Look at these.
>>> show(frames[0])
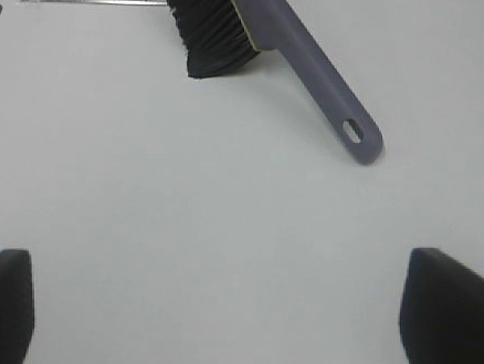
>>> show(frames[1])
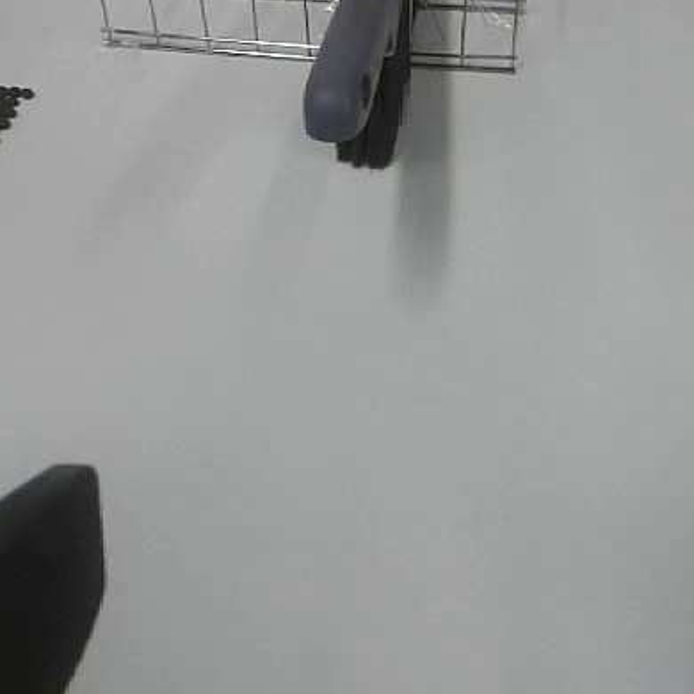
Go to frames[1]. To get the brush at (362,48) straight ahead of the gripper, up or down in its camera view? Nudge it up.
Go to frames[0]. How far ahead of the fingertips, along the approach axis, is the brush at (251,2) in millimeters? It's 402 millimeters.
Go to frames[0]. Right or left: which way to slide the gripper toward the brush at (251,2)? Right, that's it.
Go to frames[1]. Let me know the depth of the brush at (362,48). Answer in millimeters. 423 millimeters or so.
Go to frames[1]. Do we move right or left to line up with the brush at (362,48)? Looks like left.
